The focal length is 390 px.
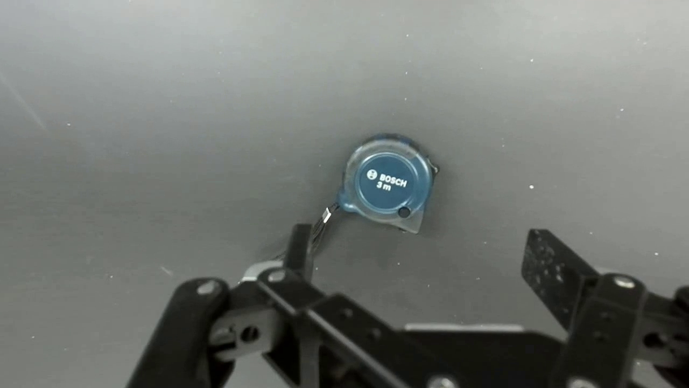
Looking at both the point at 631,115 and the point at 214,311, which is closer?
the point at 214,311

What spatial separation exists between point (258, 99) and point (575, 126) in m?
0.23

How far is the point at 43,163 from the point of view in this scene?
1.073ft

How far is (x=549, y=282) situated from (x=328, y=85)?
200 mm

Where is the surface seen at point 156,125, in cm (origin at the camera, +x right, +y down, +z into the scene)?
(-14.8, -5.5, 30.8)

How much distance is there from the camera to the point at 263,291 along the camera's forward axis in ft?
0.36

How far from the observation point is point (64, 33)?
0.30 metres

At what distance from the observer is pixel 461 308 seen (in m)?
0.31

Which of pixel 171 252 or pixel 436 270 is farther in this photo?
pixel 171 252

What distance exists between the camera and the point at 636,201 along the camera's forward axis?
277 millimetres

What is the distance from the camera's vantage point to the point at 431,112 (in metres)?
0.28

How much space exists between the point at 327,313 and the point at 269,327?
0.03 meters

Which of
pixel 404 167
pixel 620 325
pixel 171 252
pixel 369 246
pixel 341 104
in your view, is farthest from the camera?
pixel 171 252

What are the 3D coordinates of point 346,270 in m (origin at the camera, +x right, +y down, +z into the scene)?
(0.000, 0.059, 0.316)

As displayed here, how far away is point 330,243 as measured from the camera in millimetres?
312

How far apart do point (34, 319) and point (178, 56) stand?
0.28 metres

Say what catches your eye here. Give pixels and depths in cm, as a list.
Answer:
- tape [387, 180]: 26.3 cm

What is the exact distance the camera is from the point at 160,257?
1.097ft
